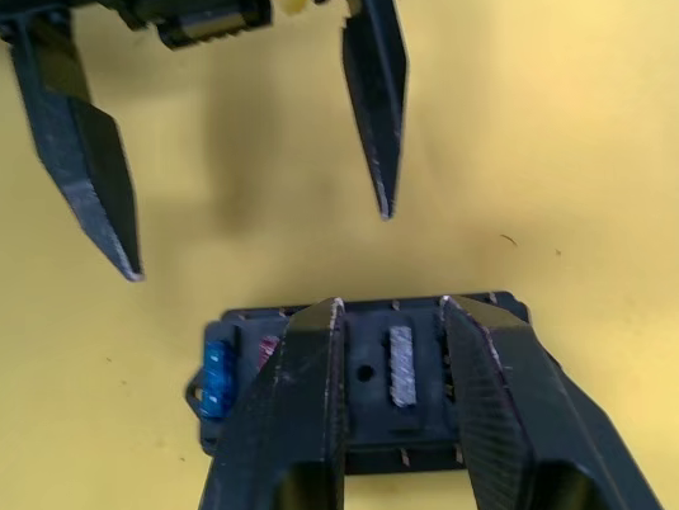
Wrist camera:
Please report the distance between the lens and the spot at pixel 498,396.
About 6.6 cm
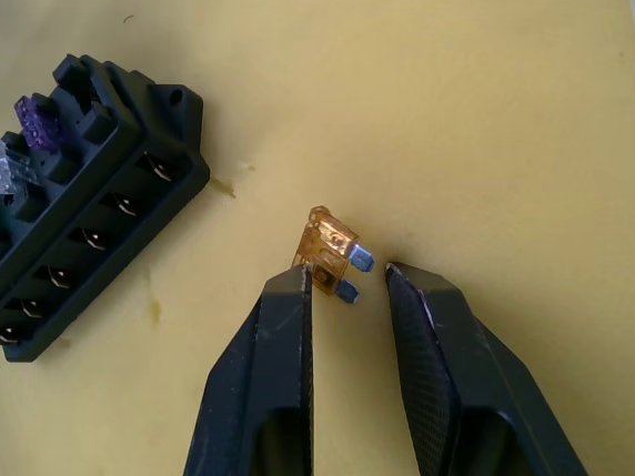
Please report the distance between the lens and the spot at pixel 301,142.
About 11.5 cm
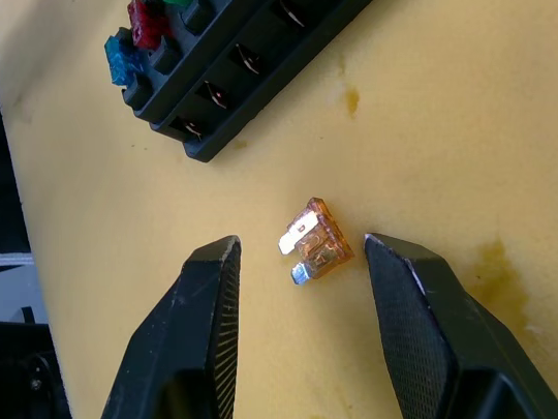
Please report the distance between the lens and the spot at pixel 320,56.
About 11.9 cm
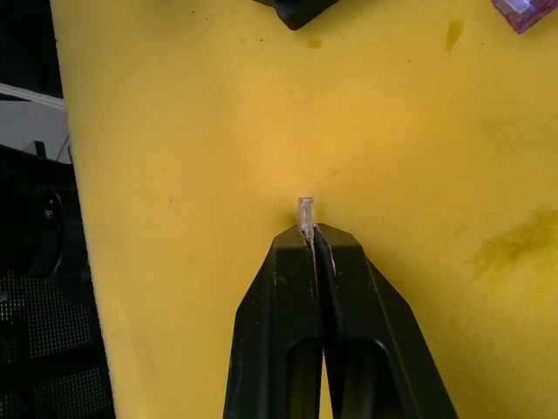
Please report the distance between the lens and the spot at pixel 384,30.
About 9.7 cm
